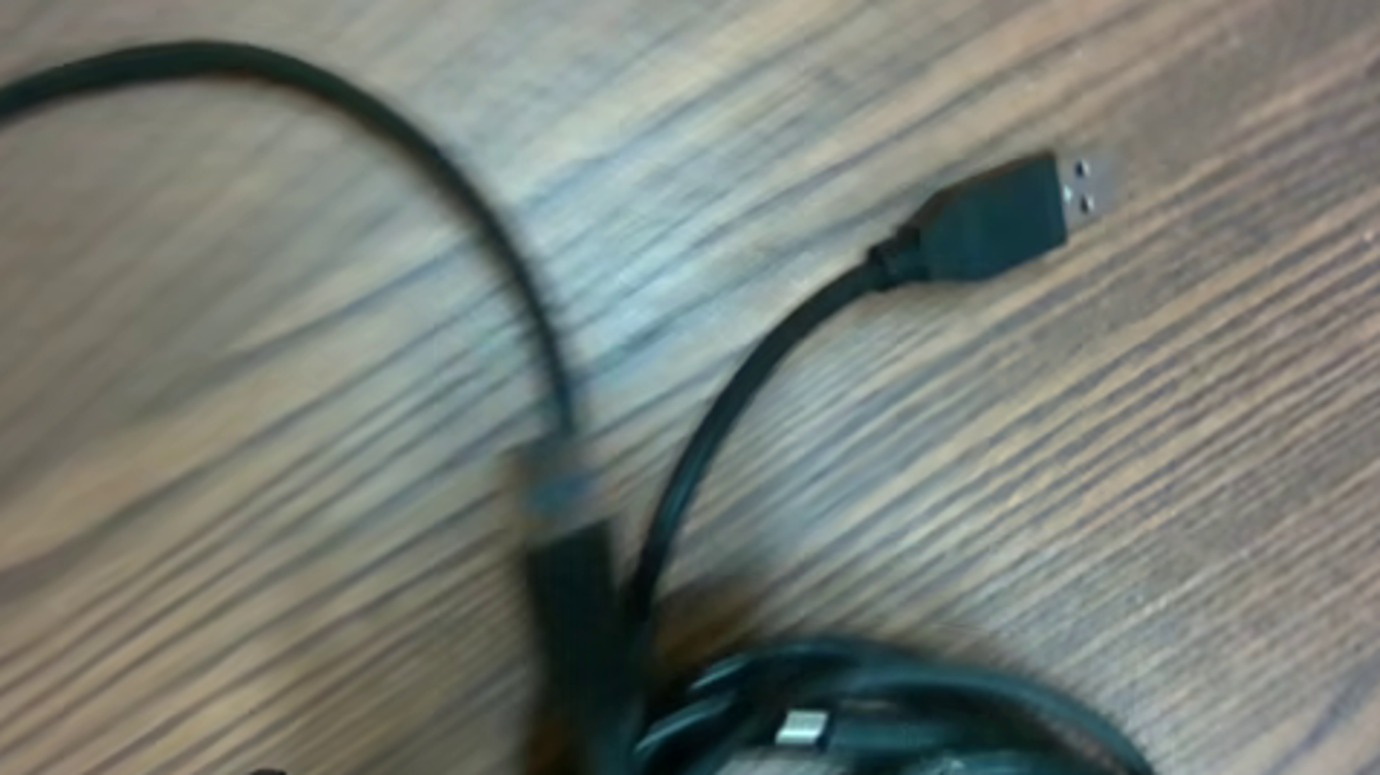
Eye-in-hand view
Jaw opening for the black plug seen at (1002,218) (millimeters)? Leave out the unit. 18
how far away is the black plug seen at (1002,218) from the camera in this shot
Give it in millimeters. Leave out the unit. 163
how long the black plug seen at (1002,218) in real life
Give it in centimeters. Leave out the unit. 4.4
